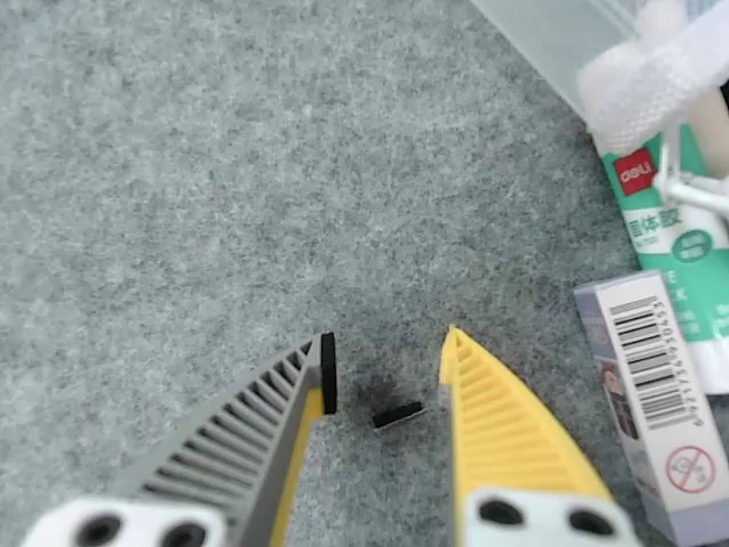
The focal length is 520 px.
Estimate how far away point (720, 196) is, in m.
0.101
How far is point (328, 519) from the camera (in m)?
0.134
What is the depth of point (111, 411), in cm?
13.9
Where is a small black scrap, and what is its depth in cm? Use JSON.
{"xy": [398, 416], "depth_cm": 13.2}
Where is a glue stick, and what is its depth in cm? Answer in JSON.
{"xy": [666, 222], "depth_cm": 11.8}
